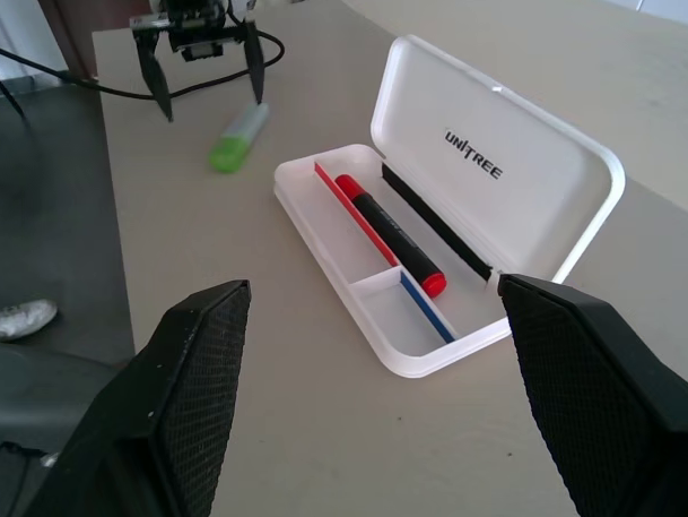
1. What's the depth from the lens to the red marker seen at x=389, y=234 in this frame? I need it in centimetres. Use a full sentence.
The camera is separated from the red marker seen at x=389, y=234 by 28.7cm.
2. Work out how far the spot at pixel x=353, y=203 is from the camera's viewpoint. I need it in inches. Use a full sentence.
From the viewpoint of this photo, the spot at pixel x=353, y=203 is 12.4in away.
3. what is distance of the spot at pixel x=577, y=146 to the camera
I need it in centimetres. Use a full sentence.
The spot at pixel x=577, y=146 lies at roughly 21.0cm from the camera.
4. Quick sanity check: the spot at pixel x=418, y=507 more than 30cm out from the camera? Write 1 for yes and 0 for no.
0
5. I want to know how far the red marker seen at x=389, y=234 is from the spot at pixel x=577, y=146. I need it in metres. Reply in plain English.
Straight-line distance, the red marker seen at x=389, y=234 to the spot at pixel x=577, y=146: 0.118m.
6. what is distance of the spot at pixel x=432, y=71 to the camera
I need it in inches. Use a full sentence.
Along the camera's viewing axis, the spot at pixel x=432, y=71 is 11.4in out.
